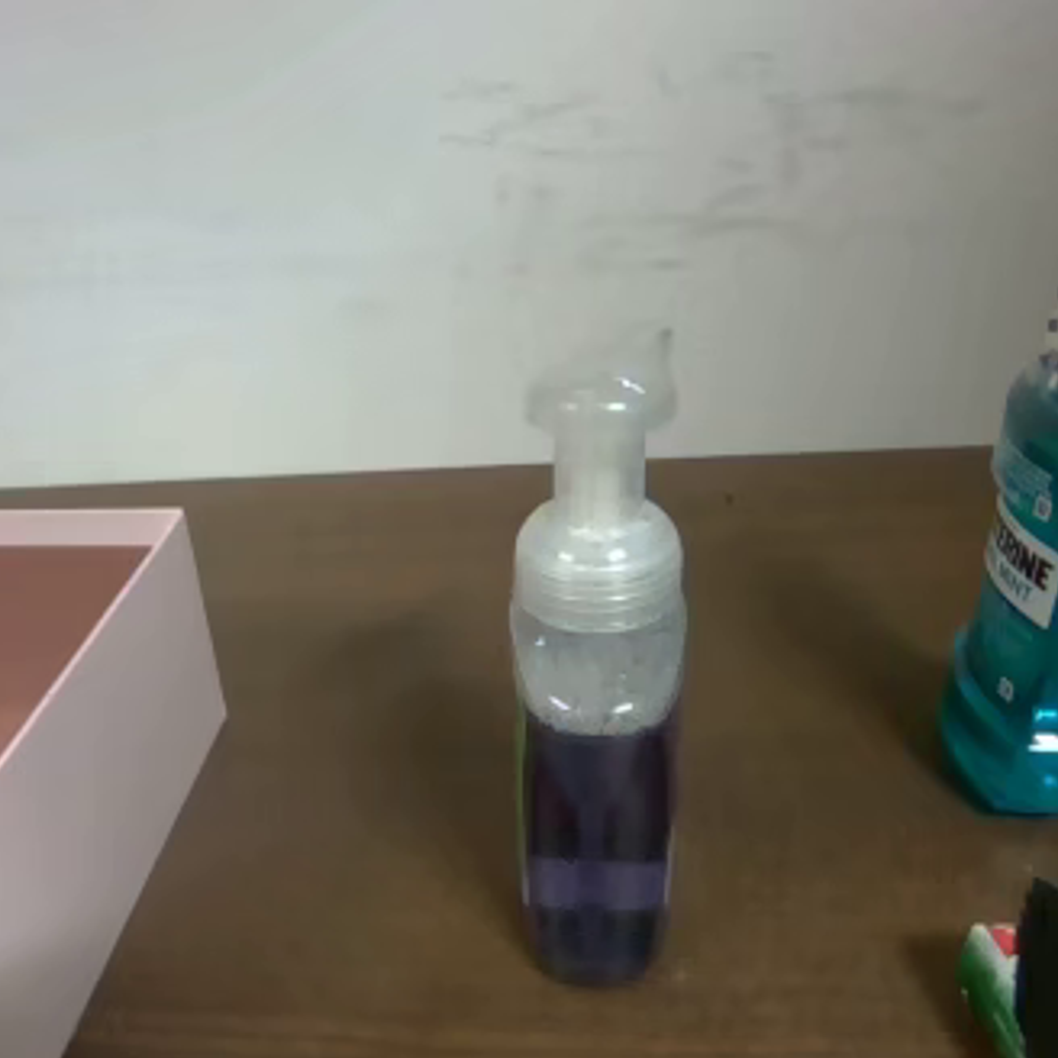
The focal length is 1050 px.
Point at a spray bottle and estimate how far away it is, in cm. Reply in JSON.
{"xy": [601, 624], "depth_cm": 23.7}
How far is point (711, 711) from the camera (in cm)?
40.2
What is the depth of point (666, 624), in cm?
24.8
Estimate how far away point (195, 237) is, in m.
0.575
